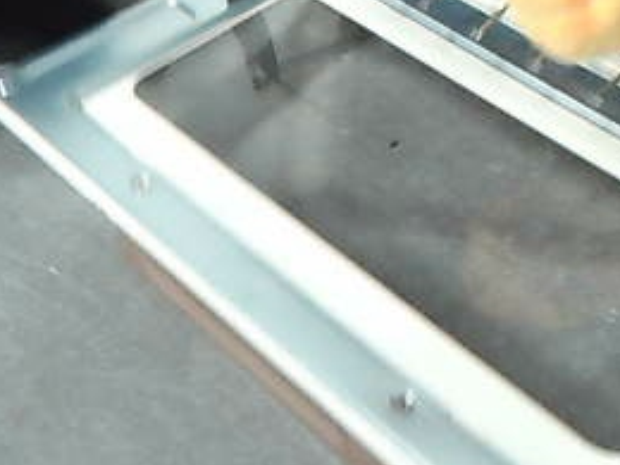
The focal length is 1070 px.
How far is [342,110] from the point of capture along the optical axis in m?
0.445

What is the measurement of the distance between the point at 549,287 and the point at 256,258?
109mm

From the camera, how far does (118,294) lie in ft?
1.340

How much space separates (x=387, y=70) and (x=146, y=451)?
7.49 inches

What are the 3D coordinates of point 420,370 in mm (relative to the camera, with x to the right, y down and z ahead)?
(32, 40, 309)

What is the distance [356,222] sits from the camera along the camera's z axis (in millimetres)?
410

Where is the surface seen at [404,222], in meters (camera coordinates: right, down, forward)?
(0.036, -0.004, 0.406)

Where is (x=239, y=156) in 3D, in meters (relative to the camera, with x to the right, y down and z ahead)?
(-0.029, -0.031, 0.440)

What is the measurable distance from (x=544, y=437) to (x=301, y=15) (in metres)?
0.254

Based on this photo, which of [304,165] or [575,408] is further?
[304,165]

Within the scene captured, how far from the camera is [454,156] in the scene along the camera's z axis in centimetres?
42.1

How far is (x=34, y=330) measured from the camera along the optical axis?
15.93 inches

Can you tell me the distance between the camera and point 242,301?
1.080 ft

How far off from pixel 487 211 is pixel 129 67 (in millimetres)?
144

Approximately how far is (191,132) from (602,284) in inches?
7.10

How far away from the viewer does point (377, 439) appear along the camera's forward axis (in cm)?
29.7

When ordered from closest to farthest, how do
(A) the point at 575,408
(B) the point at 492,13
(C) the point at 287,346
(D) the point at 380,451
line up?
(D) the point at 380,451 → (C) the point at 287,346 → (A) the point at 575,408 → (B) the point at 492,13

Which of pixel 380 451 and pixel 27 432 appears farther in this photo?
pixel 27 432

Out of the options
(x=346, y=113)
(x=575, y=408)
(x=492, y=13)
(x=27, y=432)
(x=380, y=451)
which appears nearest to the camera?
(x=380, y=451)

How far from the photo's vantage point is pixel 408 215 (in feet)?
1.334

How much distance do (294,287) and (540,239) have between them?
107 mm

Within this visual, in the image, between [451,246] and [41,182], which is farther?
[41,182]

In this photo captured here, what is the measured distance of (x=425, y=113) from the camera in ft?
1.430
